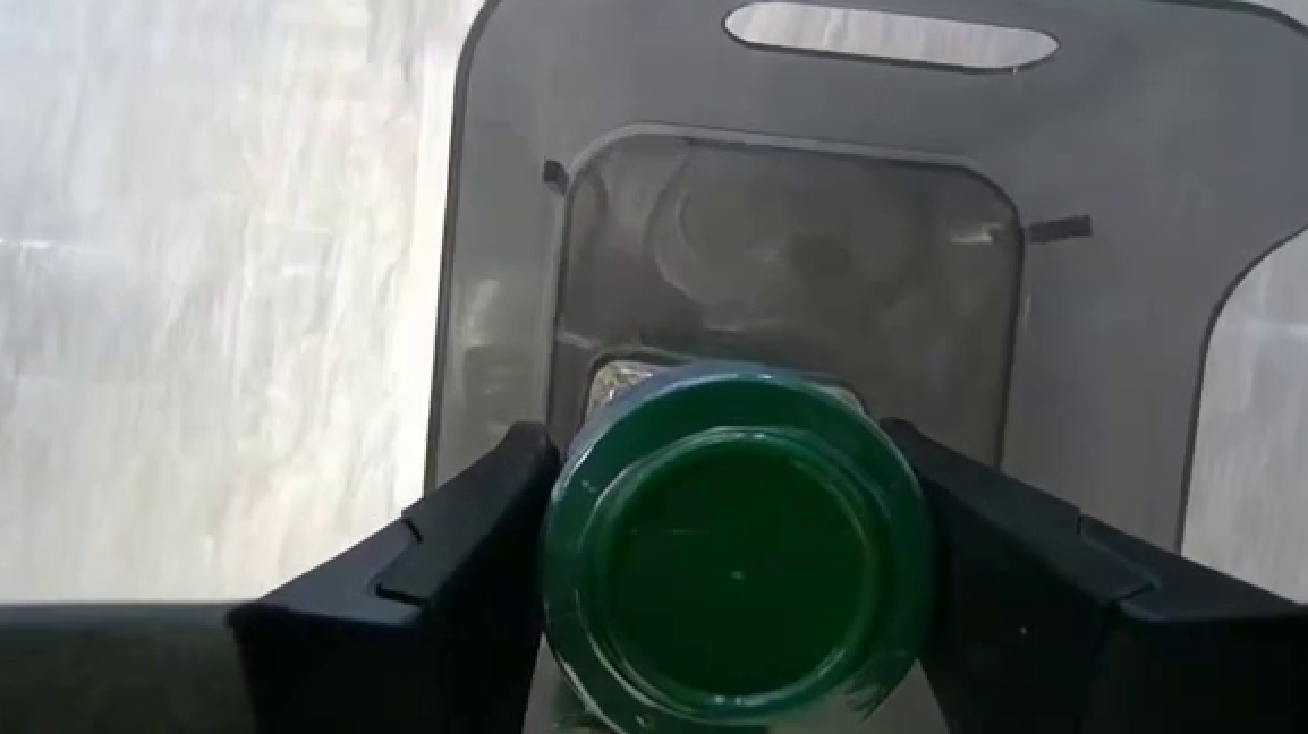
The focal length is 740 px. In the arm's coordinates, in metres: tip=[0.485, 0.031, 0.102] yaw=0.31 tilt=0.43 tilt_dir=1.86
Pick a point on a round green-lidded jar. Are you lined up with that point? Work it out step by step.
Round green-lidded jar: at (733, 576)
Where the gripper would land: (711, 460)
Offset right in the picture ≈ 0.000 m
Offset up in the picture ≈ -0.009 m
Picture right, in the arm's axes = (cos(yaw), sin(yaw)) = (cos(0.31), sin(0.31)) = (0.952, 0.305)
Picture up, in the arm's axes = (-sin(yaw), cos(yaw)) = (-0.305, 0.952)
Move = offset right · picture right + offset up · picture up = 0.000 · (0.952, 0.305) + (-0.009) · (-0.305, 0.952) = (0.003, -0.009) m
Goal = tip + move = (0.485, 0.031) + (0.003, -0.009) = (0.488, 0.022) m
Length of the move = √(0.003² + (-0.009)²) = 0.009 m
Lined up (within 0.02 m)? 0.009 < 0.02, so yes
